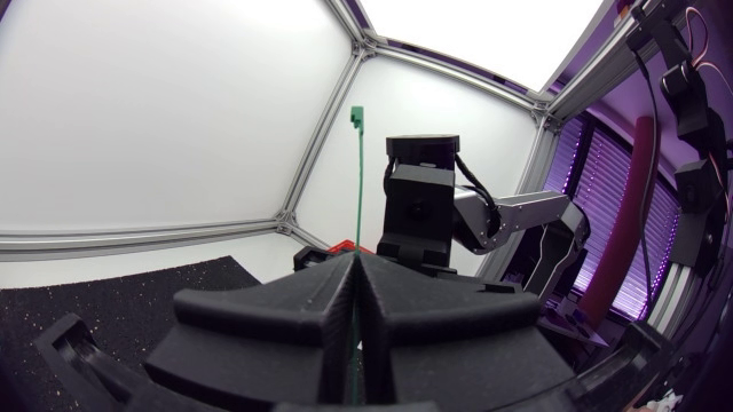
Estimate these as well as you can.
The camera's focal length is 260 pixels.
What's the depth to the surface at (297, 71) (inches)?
28
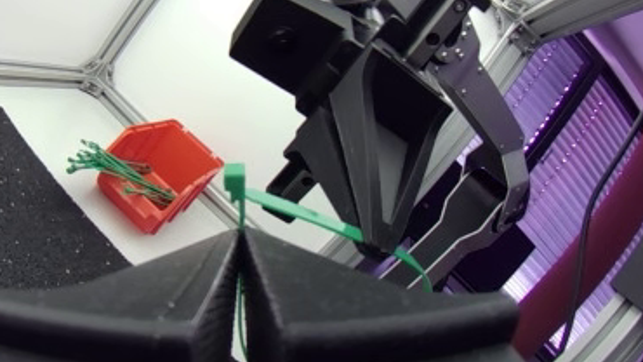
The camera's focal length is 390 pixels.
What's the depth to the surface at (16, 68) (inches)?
22
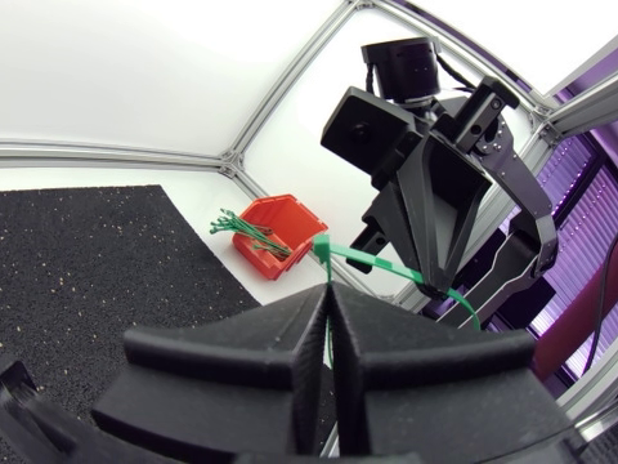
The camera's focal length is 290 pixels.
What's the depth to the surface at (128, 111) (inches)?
21
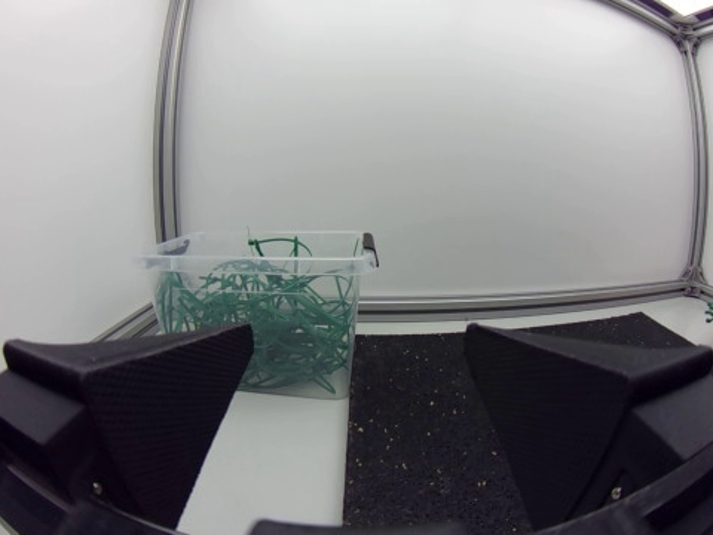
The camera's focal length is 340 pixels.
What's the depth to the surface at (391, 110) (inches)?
22
